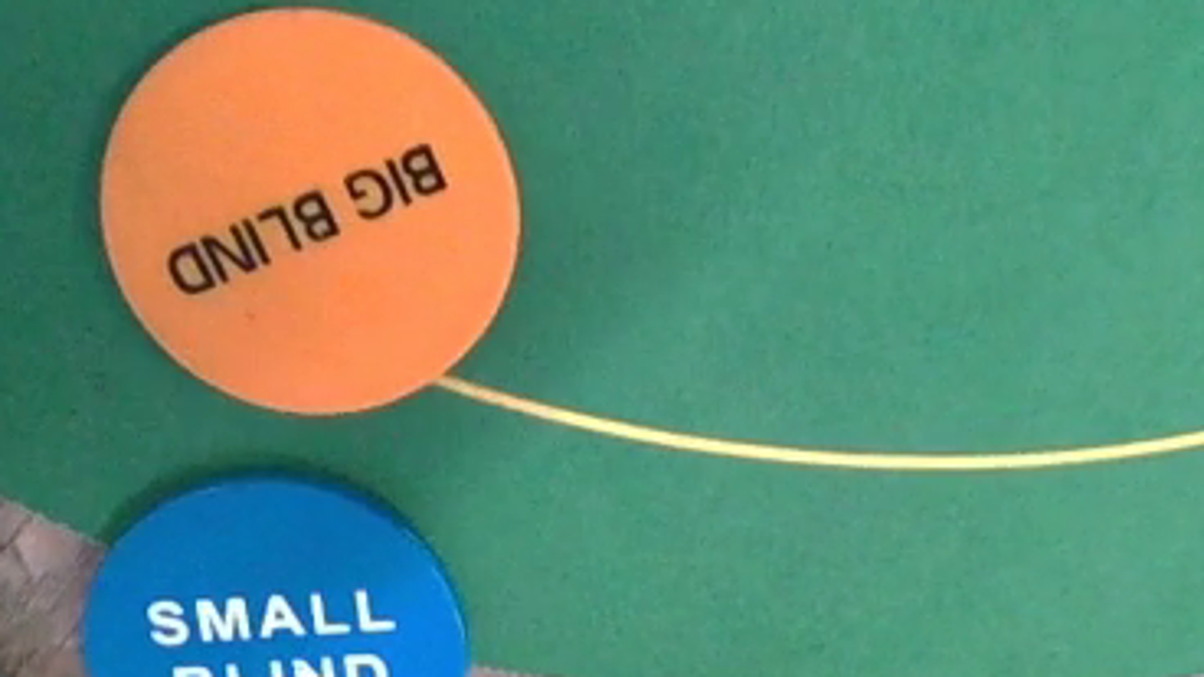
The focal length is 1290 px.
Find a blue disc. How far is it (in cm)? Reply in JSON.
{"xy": [273, 632], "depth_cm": 16.5}
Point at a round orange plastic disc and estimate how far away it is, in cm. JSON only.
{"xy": [309, 184], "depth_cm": 15.2}
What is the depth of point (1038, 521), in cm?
17.9
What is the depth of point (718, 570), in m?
0.174
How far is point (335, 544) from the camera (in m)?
0.163
